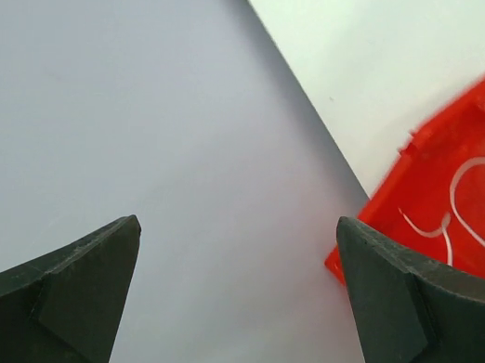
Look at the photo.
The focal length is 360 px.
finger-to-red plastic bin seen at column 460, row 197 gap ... 0.22 m.
